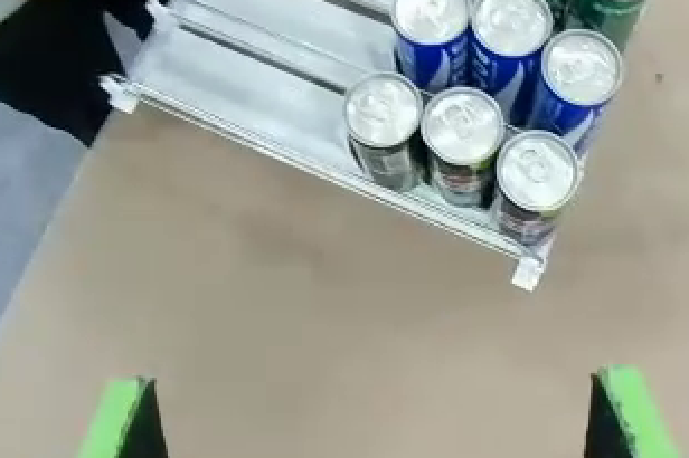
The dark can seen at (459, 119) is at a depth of 50.4 centimeters.
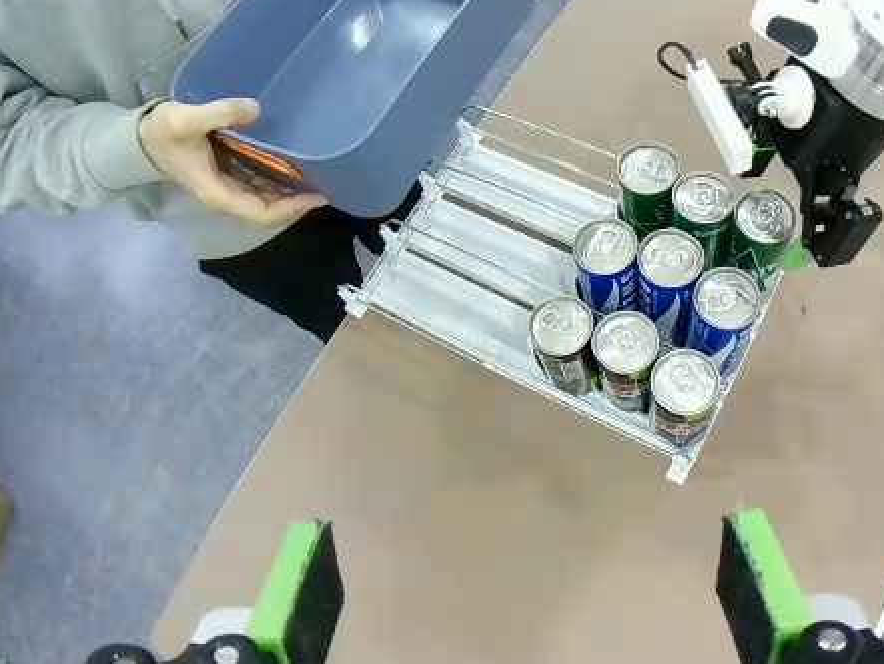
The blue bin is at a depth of 60.5 centimeters.
